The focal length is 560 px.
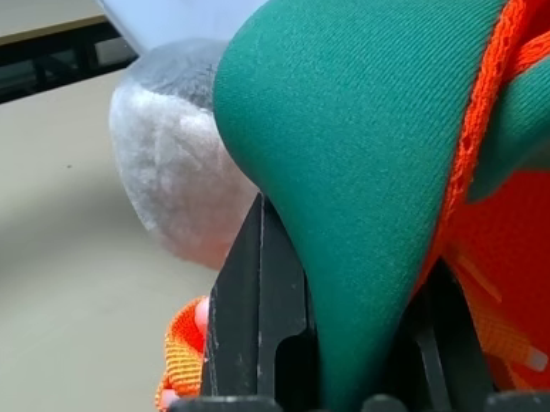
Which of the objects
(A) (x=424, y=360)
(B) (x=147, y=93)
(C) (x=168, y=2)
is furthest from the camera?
(C) (x=168, y=2)

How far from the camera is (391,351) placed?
0.084m

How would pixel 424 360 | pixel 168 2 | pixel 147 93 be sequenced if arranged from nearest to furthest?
pixel 424 360, pixel 147 93, pixel 168 2

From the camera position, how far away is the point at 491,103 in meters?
0.080

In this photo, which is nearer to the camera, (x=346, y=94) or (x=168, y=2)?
(x=346, y=94)

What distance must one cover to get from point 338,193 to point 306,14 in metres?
0.031

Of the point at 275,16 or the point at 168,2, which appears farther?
the point at 168,2

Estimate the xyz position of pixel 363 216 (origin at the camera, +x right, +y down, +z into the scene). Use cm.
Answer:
(1.3, 0.1, 8.2)

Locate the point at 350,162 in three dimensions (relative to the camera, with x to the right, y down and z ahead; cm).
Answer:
(1.1, -0.7, 8.4)

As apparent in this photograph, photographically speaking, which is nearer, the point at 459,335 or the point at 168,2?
the point at 459,335

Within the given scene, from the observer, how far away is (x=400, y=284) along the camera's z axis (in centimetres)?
7.9

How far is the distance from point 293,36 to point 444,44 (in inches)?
0.95

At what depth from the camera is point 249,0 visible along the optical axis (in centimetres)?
22.3

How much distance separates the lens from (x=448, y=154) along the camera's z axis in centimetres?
7.9

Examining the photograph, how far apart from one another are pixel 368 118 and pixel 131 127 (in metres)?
0.100

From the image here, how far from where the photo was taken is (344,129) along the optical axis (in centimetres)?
8.4

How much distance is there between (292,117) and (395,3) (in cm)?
2.5

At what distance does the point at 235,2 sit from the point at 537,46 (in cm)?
16.6

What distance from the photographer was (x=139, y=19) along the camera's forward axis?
0.815ft

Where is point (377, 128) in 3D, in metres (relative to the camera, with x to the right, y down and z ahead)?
(0.015, -0.012, 0.082)

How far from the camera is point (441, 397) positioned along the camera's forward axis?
7.4 centimetres

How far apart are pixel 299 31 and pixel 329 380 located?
0.054m

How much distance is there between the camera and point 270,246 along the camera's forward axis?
97 millimetres
